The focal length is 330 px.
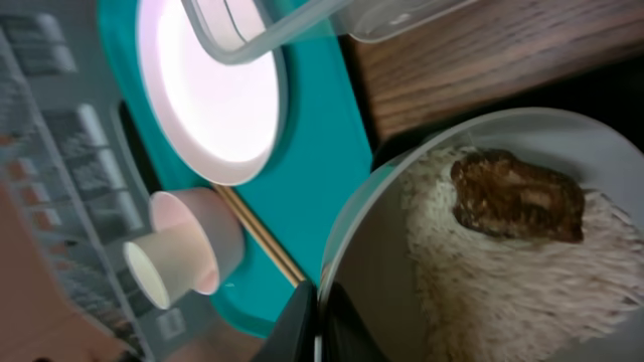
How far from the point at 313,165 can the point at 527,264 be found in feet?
0.55

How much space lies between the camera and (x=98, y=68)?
0.36 meters

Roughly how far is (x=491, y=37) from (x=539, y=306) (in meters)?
0.12

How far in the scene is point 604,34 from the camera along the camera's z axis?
0.435 feet

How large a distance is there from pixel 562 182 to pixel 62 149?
0.42 m

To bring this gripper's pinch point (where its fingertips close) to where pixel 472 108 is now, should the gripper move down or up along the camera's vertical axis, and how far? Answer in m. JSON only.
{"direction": "up", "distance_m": 0.073}

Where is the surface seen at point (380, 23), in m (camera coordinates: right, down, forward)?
(0.034, -0.086, 0.179)

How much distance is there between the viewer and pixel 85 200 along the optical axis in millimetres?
353

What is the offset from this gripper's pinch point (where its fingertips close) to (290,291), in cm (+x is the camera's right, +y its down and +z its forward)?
(-2.9, 7.8, 23.5)

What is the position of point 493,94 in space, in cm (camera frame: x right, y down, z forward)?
(8.8, -4.3, 16.4)

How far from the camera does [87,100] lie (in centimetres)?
35.6

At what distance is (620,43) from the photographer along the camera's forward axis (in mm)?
131

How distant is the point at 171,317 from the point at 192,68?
0.994ft

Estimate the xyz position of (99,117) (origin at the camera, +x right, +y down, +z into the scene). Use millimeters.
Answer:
(-247, -70, 364)

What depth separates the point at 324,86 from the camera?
0.22 metres

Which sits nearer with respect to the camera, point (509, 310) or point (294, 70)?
point (509, 310)

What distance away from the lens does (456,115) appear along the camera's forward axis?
17.9 centimetres

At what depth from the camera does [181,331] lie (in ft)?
1.36

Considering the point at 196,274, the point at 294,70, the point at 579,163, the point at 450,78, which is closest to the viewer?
the point at 579,163

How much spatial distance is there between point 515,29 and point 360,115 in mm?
94

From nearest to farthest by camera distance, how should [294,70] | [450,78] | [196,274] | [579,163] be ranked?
[579,163] < [450,78] < [294,70] < [196,274]

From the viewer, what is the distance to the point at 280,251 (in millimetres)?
310

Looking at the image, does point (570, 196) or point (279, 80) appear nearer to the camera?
point (570, 196)

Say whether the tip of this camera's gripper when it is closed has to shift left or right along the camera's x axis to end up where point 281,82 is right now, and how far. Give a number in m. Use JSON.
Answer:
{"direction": "left", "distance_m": 0.026}

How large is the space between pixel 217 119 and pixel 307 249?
0.14 metres

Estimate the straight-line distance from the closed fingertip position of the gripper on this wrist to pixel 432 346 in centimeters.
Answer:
5.9

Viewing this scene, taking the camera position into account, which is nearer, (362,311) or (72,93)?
(362,311)
